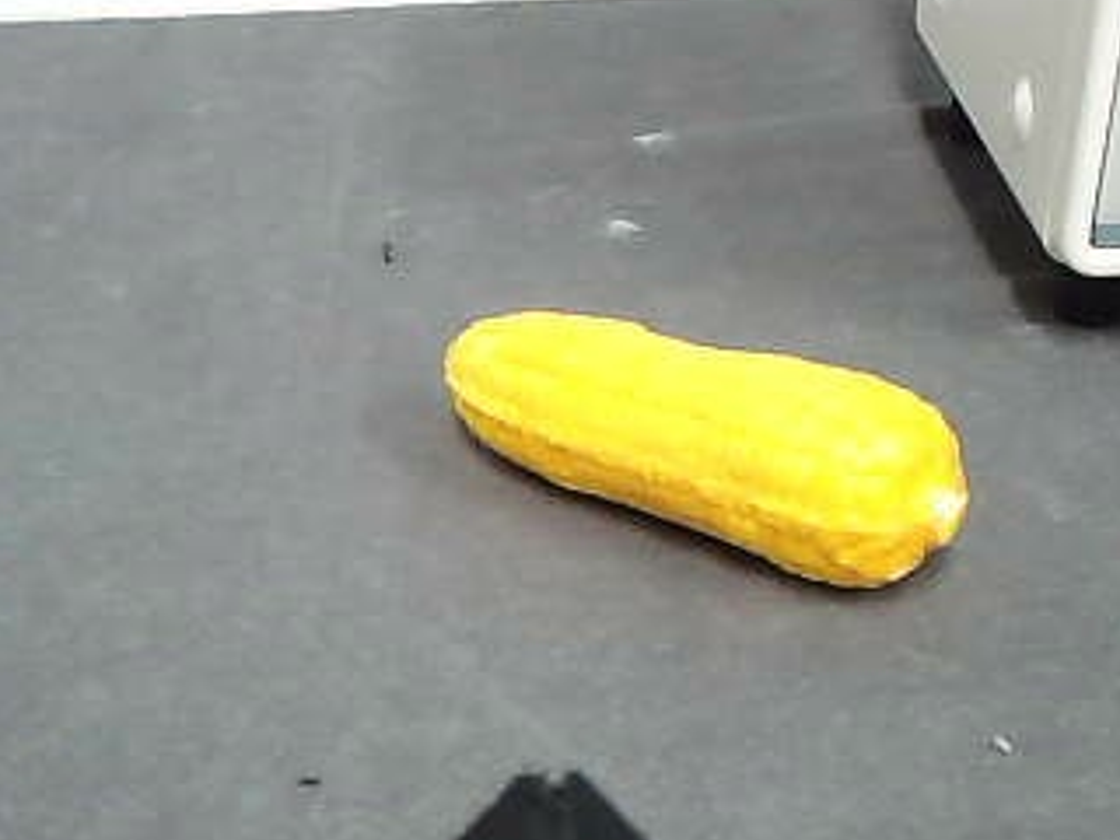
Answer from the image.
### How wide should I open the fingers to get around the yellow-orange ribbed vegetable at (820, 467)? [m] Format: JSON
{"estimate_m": 0.039}

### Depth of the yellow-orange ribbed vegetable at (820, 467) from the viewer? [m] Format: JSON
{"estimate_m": 0.327}

